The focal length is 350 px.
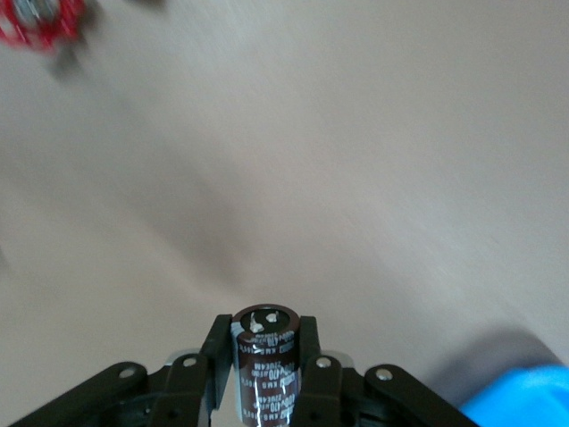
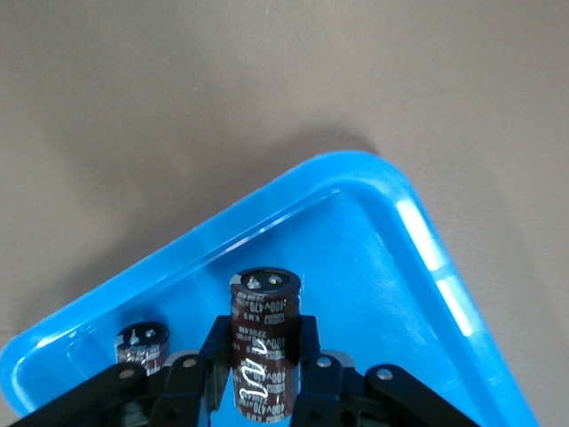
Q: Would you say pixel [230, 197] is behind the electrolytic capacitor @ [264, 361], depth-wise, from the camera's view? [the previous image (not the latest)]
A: Yep
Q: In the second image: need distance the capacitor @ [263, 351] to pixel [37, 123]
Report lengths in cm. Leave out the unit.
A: 17.7
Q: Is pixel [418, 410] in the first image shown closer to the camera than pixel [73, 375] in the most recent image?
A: Yep
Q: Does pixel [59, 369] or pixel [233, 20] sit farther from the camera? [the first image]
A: pixel [59, 369]
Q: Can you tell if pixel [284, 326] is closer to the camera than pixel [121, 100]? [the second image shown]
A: Yep
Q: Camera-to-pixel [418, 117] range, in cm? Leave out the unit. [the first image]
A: 21.3
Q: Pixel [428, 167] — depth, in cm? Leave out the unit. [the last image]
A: 18.4
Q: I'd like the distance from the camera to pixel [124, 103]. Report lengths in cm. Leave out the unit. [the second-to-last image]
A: 21.3
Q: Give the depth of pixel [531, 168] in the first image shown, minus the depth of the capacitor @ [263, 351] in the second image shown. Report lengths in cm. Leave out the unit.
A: 8.4
